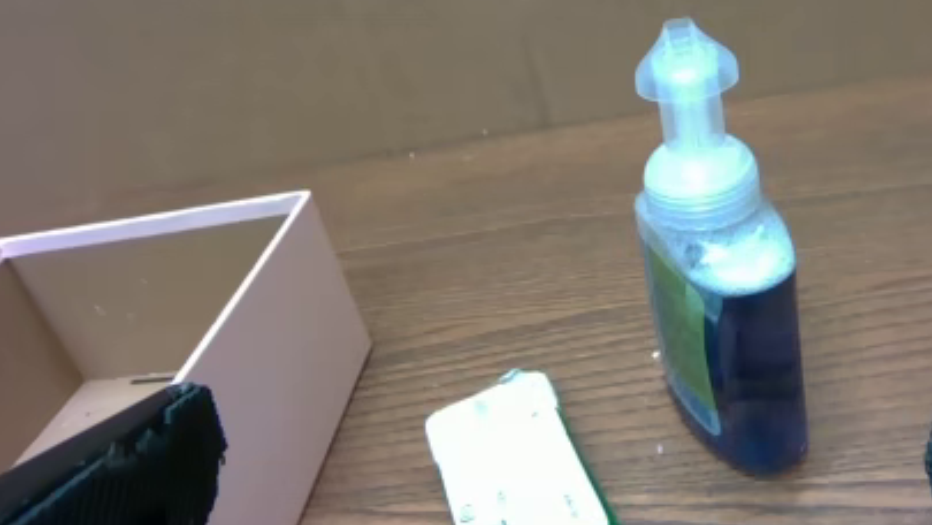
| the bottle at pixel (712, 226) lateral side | right |
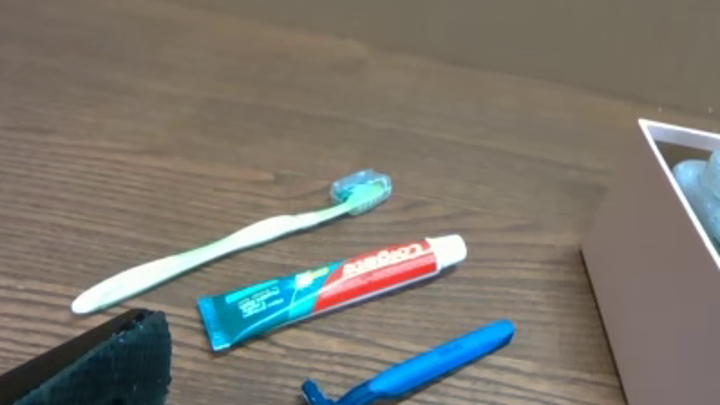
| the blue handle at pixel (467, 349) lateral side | right |
